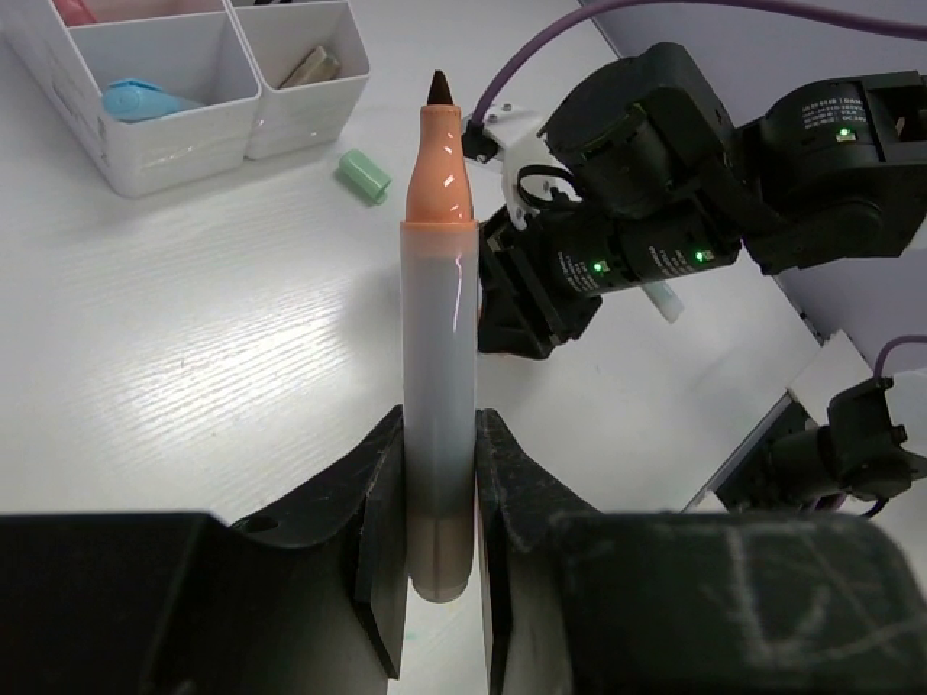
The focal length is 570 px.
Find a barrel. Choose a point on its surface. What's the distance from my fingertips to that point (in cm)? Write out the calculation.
Where the fingertips would meet: at (445, 417), depth ≈ 14.9 cm
Barrel: at (439, 333), depth ≈ 10.3 cm
Ahead = object depth − fingertip depth = 10.3 − 14.9 = -4.6 cm
Right of the fingertips ≈ 0.1 cm
Down from the fingertips ≈ -2.0 cm
Total distance = √(ahead² + right² + down²) = √((-4.6)² + 0.1² + (-2.0)²) = 5.0 cm
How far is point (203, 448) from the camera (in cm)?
32.9
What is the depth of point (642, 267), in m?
0.32
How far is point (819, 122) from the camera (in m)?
0.25
